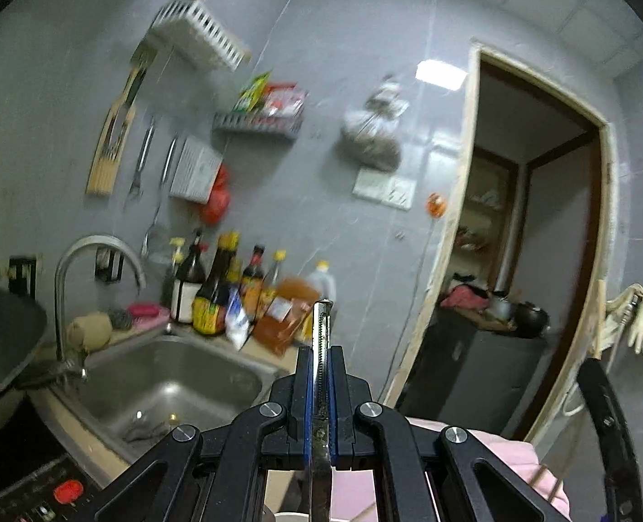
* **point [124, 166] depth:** 48 cm
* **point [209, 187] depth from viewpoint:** 73 cm
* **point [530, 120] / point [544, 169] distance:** 36 cm
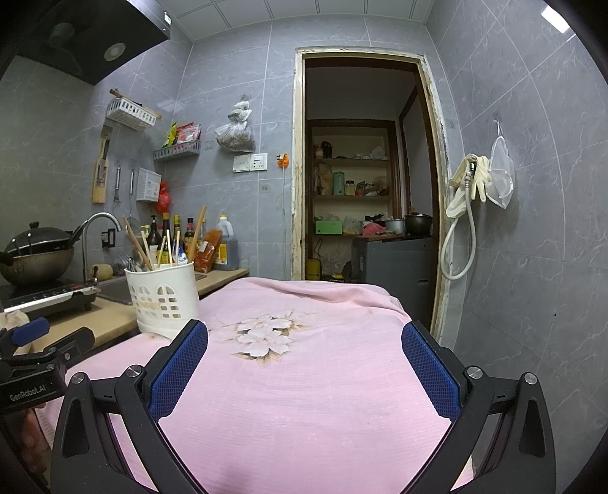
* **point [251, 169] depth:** 104 cm
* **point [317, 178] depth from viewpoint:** 228 cm
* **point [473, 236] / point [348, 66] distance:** 116 cm
